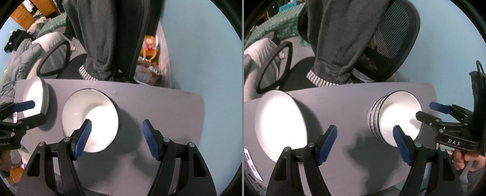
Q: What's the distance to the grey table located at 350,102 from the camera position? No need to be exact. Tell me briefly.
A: Looks like 9 inches.
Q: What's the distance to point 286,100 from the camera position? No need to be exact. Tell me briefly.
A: Looks like 6 inches.
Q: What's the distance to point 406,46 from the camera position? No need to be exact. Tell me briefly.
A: Looks like 8 inches.
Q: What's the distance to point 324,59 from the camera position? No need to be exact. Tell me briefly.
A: Looks like 15 inches.
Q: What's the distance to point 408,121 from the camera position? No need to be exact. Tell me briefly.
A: Looks like 9 inches.
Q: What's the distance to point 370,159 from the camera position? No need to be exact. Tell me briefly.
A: Looks like 9 inches.
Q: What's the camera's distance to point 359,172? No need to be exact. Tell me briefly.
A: Somewhere near 8 inches.
